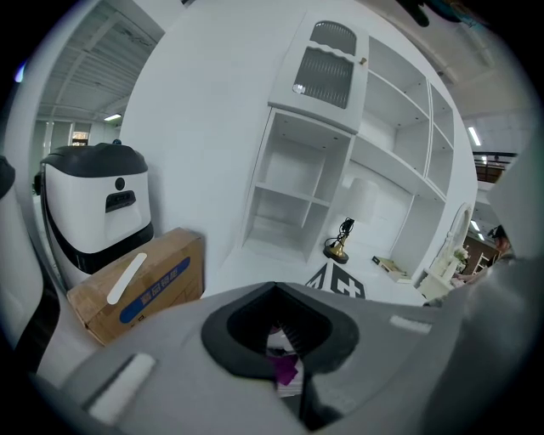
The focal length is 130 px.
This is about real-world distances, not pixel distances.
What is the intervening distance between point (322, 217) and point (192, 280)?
71.8 cm

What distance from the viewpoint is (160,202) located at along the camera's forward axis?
0.69 m

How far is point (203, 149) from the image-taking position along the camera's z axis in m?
0.59

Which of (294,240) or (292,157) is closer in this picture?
(292,157)

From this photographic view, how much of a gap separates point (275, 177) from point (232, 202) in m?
0.26

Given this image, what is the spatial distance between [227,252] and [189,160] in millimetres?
588

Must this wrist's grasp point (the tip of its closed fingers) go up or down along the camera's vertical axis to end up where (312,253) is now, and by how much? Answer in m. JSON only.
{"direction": "down", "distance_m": 0.076}

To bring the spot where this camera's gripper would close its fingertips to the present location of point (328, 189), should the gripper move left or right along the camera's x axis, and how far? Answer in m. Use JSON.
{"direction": "right", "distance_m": 0.201}

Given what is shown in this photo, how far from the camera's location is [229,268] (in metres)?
0.36

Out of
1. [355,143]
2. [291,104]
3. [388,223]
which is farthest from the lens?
[388,223]

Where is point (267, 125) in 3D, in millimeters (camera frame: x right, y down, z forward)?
(-18, -287, 342)

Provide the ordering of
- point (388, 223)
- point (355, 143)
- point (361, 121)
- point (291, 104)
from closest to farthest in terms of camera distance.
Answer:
1. point (291, 104)
2. point (355, 143)
3. point (361, 121)
4. point (388, 223)

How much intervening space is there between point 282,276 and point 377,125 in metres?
0.90

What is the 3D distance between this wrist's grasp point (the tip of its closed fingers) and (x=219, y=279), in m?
0.27

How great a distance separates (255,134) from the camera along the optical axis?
559 mm

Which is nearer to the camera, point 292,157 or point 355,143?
point 355,143

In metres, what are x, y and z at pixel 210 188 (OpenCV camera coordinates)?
(-0.341, -0.167, 0.647)

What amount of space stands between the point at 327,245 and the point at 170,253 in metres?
0.77

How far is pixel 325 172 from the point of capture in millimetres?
515

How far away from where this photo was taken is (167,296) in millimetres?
390

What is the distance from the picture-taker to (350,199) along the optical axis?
0.49m

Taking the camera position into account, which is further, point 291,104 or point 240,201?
point 240,201

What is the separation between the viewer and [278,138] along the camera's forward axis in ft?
1.84

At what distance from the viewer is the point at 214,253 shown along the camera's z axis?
2.509 feet

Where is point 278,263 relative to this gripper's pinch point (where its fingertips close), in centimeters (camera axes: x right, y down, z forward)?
(1.1, 11.1, 34.2)

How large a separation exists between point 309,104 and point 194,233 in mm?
864

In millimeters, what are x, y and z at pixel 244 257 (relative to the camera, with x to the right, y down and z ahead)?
(-101, 135, 435)
